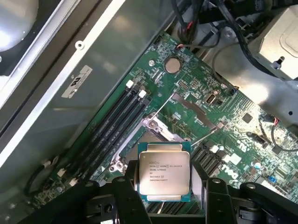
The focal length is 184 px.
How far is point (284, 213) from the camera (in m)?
0.08
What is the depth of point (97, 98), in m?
0.22
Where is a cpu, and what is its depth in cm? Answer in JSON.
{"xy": [164, 170], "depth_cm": 14.1}
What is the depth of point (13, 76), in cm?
27.7
